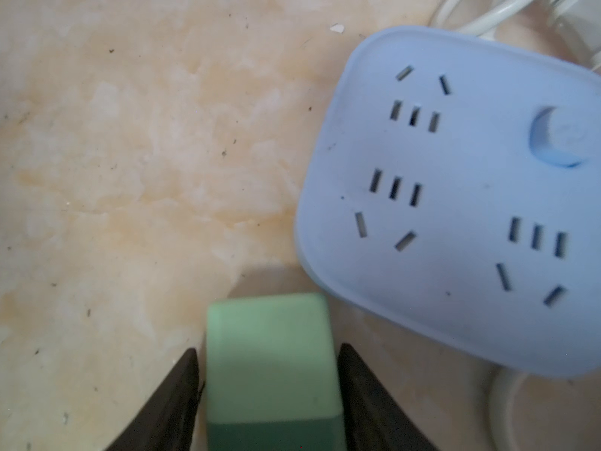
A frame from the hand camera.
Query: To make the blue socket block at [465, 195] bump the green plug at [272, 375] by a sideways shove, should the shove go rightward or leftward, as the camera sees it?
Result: leftward
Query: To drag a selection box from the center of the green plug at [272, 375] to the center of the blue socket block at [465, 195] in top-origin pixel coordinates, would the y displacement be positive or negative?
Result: negative
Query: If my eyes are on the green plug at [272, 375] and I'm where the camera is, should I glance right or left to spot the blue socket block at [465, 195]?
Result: right
